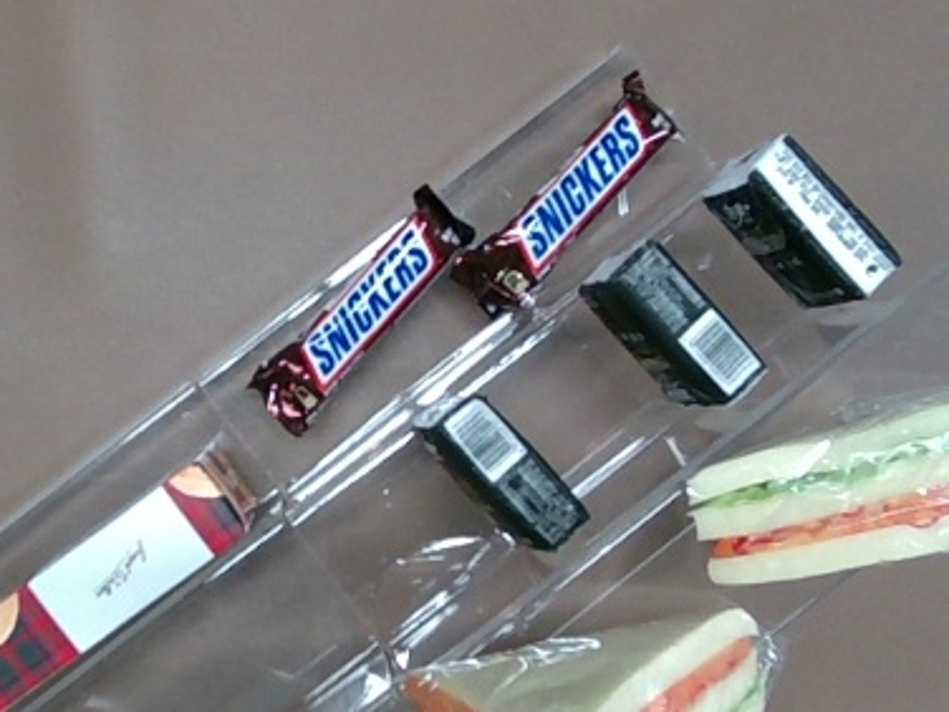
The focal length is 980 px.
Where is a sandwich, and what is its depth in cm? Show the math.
Pixel: (932, 480)
Edges: (908, 408), (931, 553)
Apparent size = sqrt((931 - 908)^2 + (553 - 408)^2) = 147 px
Real size ≈ 5.0 cm
Depth = focal length * real size / apparent size = 980 * 5.0 / 147 = 33.3 cm
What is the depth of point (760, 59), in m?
0.54
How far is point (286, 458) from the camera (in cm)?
53.4
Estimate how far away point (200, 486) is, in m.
0.43
